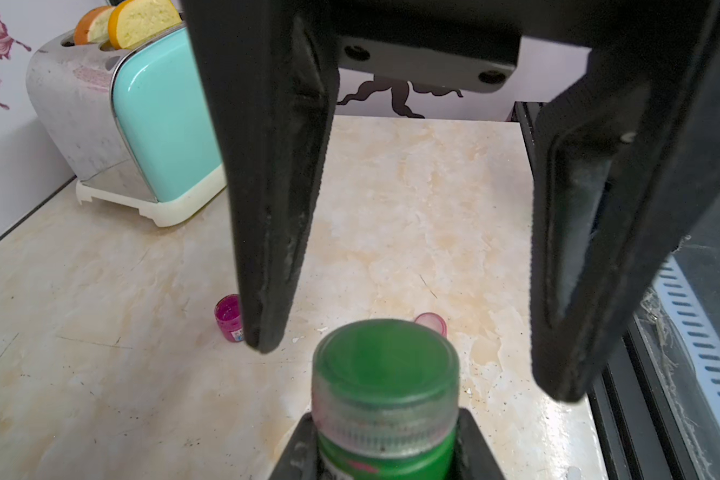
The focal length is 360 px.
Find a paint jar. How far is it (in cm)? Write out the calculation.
Position in the image: (384, 380)
Endpoints: (318, 438), (454, 438)
Size in pixels = 454 - 318 = 136 px
True size ≈ 2.8 cm
Depth = focal length · true size / size in pixels = 360 · 2.8 / 136 = 7.4 cm
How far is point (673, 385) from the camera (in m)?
0.313
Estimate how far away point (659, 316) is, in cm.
36.2
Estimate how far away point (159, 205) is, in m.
0.455
